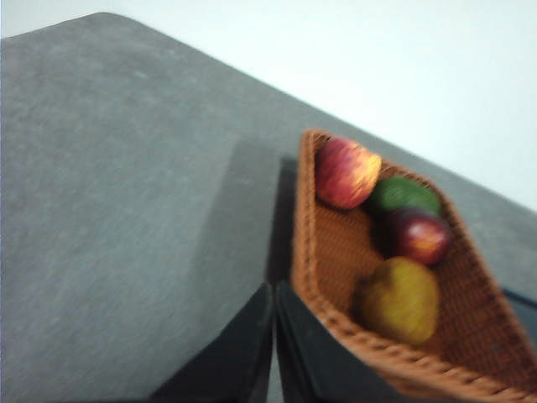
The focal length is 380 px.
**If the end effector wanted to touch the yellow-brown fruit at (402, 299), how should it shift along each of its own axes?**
The fingertips will meet the yellow-brown fruit at (402, 299) after a gripper-frame move of 9.0 cm to the right, 9.0 cm down and 12.6 cm forward.

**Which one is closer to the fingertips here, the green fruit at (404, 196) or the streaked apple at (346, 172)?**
The answer is the streaked apple.

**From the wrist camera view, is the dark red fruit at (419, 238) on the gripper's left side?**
no

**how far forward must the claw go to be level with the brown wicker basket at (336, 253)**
About 21.5 cm.

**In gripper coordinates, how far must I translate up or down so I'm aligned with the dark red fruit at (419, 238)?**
In the gripper's frame, the vertical correction needed to align with the dark red fruit at (419, 238) is 8.6 cm down.

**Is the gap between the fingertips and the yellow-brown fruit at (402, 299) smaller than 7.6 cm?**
no

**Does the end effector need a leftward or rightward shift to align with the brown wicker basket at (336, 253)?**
I'm going with right.

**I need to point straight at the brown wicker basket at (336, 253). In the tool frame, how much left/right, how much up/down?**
Go 5.7 cm to the right and 10.0 cm down.

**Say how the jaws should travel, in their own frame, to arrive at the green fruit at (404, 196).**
Measured from the fingertips in the gripper's own frame, the green fruit at (404, 196) lies 13.9 cm to the right, 6.8 cm down and 28.4 cm forward.

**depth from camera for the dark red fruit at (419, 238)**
Roughly 35.9 cm.

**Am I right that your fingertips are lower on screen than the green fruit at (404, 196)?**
Yes.

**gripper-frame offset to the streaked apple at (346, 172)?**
In the end effector's own frame, reaching the streaked apple at (346, 172) takes a move of 7.1 cm to the right, 3.6 cm down and 26.6 cm forward.

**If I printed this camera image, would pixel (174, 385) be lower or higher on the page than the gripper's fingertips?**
In the camera image, pixel (174, 385) appears lower than the gripper's fingertips.

